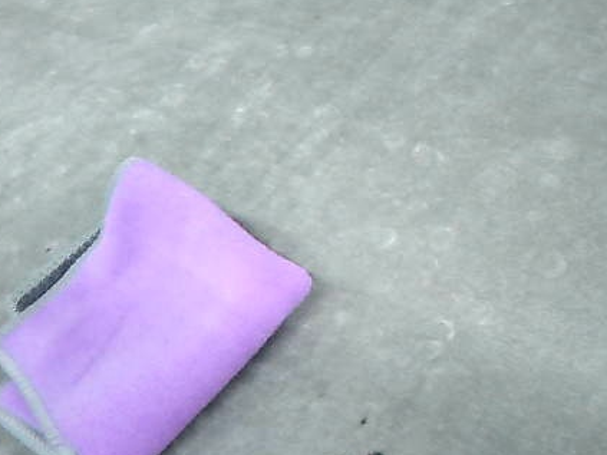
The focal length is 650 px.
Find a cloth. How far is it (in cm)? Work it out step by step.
Location: (139, 340)
Opposite edges: (26, 443), (227, 215)
Size in pixels = √((227 − 26)² + (443 − 215)²) = 304 px
Real size ≈ 13.9 cm
Depth = focal length × real size / size in pixels = 650 × 13.9 / 304 = 29.7 cm
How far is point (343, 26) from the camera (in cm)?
44.3
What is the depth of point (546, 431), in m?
0.263
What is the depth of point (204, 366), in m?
0.296
